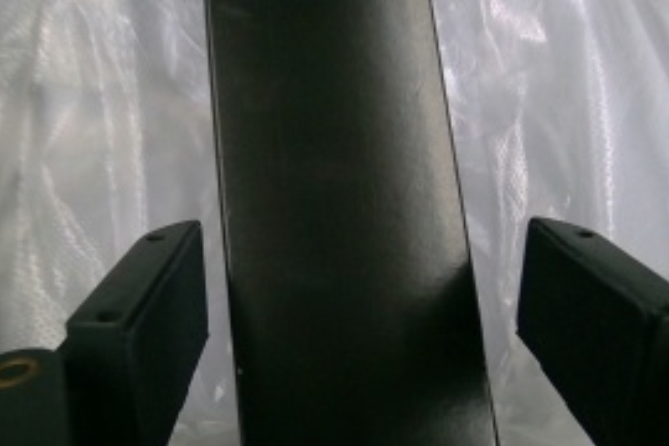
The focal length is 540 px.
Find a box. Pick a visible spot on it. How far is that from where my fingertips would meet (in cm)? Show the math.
Where the fingertips would meet: at (361, 249), depth ~ 11.2 cm
Box: at (340, 169), depth ~ 10.6 cm
Forward = object depth - fingertip depth = 10.6 - 11.2 = -0.6 cm
Right of the fingertips ~ -0.4 cm
Down from the fingertips ~ -1.6 cm
Total distance = sqrt(forward**2 + right**2 + down**2) = sqrt((-0.6)**2 + (-0.4)**2 + (-1.6)**2) = 1.8 cm
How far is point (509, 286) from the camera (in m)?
0.155
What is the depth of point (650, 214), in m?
0.158
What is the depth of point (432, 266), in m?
0.105
